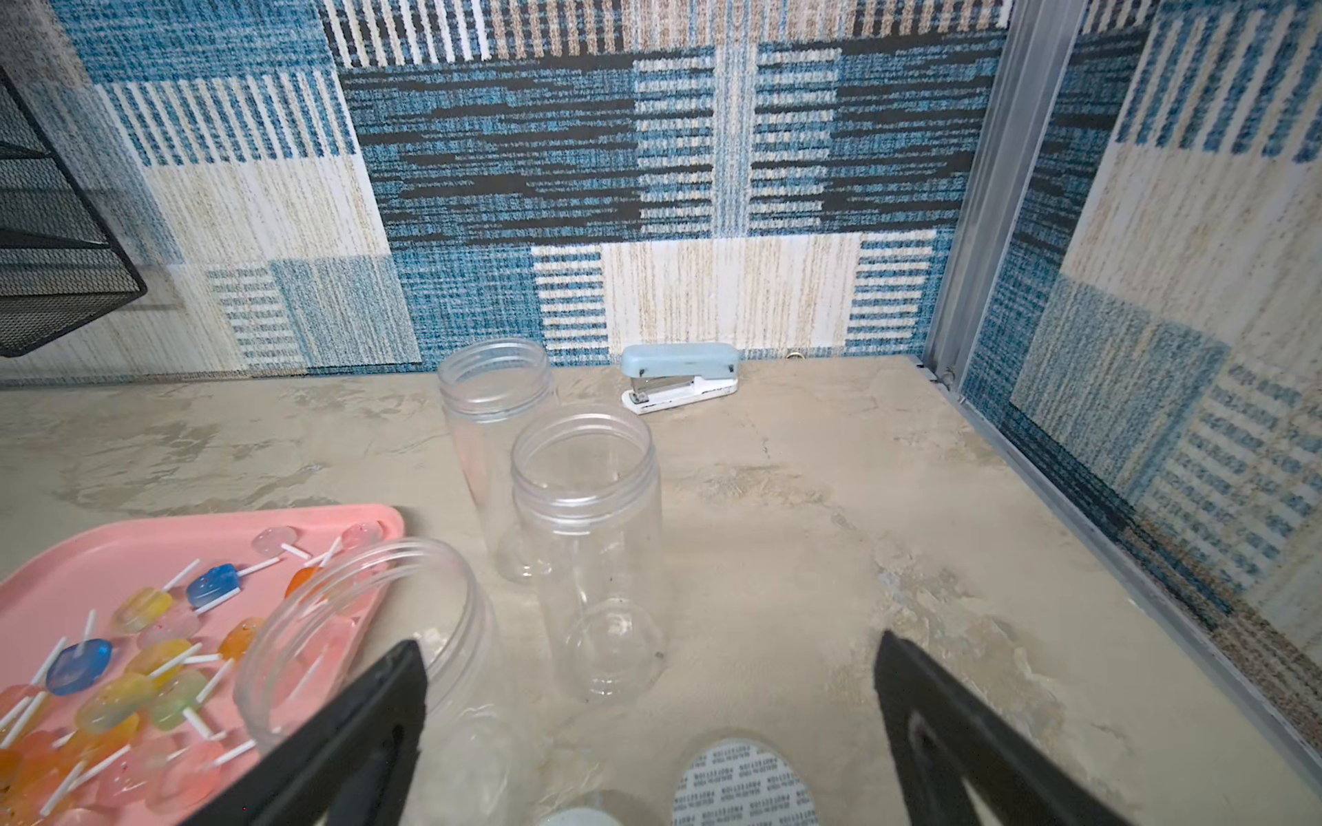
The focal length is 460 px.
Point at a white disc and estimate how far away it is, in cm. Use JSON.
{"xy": [743, 787], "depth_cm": 17.5}
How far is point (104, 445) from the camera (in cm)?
39.9
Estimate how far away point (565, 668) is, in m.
0.224
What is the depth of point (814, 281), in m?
0.477
